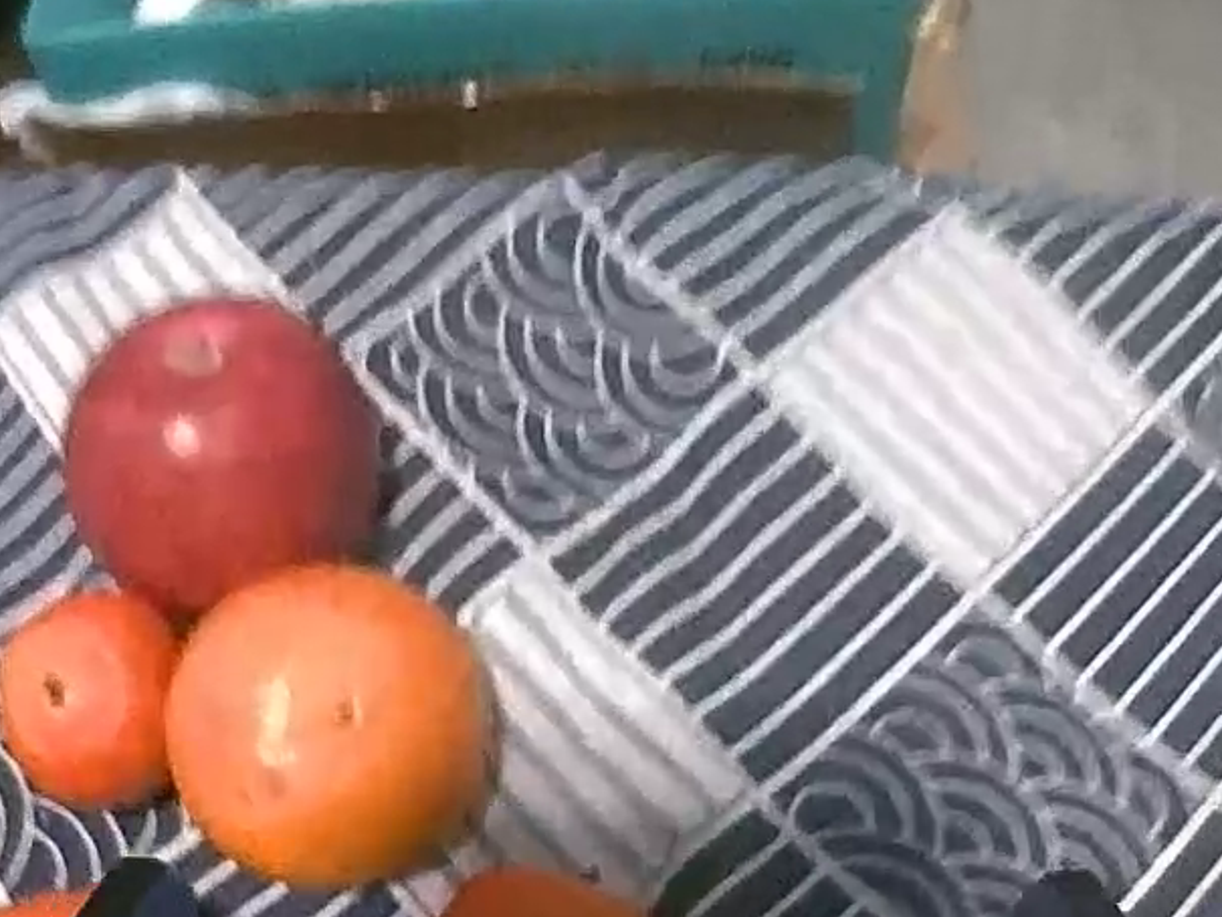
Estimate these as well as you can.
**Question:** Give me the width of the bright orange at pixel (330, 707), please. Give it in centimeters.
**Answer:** Approximately 6.2 cm.

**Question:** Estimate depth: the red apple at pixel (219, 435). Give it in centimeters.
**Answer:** Approximately 23.7 cm.

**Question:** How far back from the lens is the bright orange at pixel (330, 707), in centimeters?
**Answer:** Approximately 22.1 cm.

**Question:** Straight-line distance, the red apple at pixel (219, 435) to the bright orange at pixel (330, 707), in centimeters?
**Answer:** Approximately 6.0 cm.

